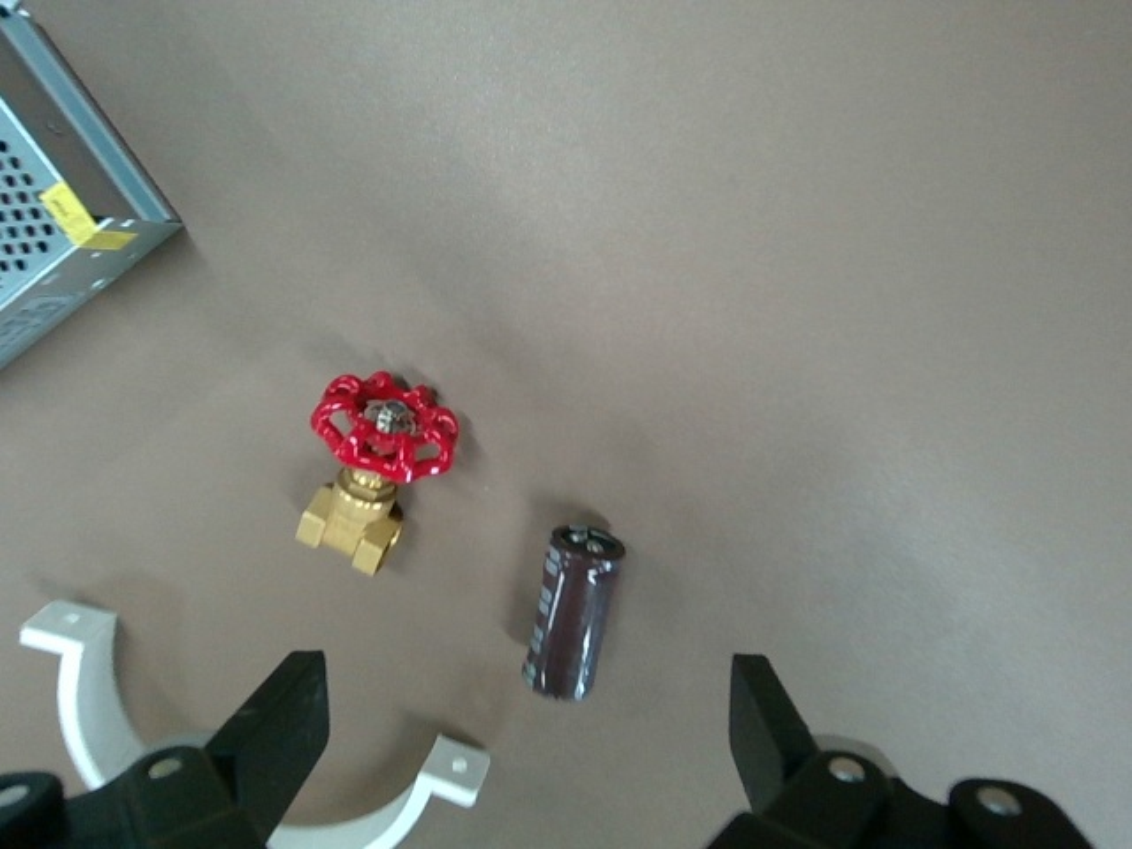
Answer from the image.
### Using only one horizontal arrow key, which one, left or right, walks a crosshair from the red-handled brass valve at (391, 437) onto the dark brown cylindrical electrolytic capacitor?
right

### The red-handled brass valve lands on which side, left or right, if the image is flipped top-to-bottom?
left

